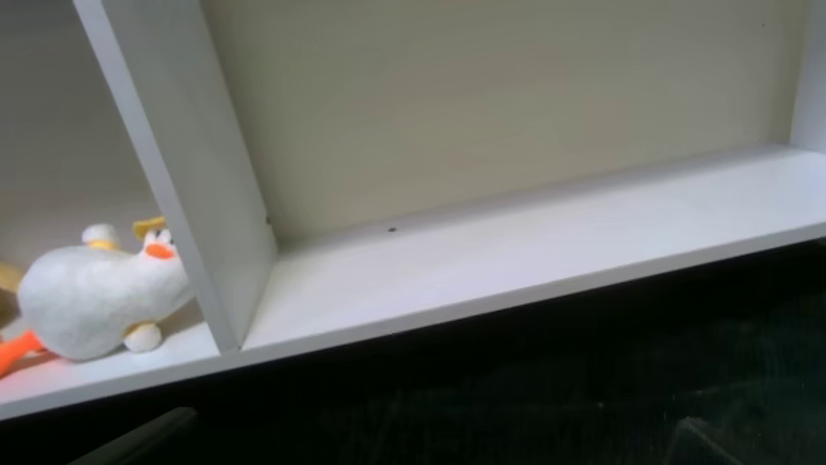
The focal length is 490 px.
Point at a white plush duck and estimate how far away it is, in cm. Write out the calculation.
Position in the image: (106, 297)
Edges: (59, 250), (82, 359)
Span in the image = √((82 − 59)² + (359 − 250)²) = 111 px
Real span ≈ 7.4 cm
Depth = focal length × real span ÷ span in the image = 490 × 7.4 ÷ 111 = 32.7 cm
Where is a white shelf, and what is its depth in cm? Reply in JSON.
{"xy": [560, 254], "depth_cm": 35.3}
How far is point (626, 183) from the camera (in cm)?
46.3
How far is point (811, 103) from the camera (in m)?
0.46
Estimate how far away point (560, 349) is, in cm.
39.2
